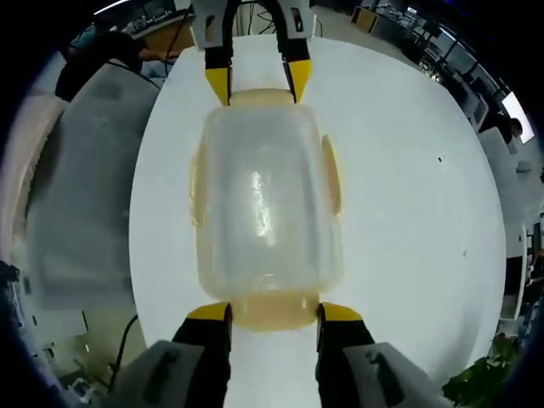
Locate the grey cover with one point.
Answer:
(85, 187)

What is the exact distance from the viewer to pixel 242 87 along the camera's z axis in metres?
0.253

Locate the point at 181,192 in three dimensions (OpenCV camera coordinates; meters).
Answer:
(-0.119, -0.034, 0.210)

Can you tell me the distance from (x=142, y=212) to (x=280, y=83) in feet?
1.022

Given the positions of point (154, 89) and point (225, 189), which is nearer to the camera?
point (225, 189)

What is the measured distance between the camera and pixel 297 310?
0.356 feet

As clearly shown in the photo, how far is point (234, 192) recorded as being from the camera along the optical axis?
182 millimetres

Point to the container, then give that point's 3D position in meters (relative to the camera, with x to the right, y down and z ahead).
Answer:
(263,195), at (-0.009, -0.023, 0.183)

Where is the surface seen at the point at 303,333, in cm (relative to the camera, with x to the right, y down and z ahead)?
(3.6, 13.7, 18.0)

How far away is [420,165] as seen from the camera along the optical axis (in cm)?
23.7

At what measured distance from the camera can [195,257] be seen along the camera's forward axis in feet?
0.638

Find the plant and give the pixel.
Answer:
(484, 382)

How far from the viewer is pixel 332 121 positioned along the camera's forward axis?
24.1 centimetres

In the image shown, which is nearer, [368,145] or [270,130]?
[270,130]

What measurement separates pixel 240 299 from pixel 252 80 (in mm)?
345

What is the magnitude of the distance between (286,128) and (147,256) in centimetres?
23.8

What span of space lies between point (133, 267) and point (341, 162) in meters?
0.326

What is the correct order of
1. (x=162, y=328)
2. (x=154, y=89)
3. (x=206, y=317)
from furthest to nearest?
(x=154, y=89), (x=162, y=328), (x=206, y=317)

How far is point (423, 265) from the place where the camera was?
0.655 ft

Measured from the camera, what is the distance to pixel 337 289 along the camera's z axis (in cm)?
19.2
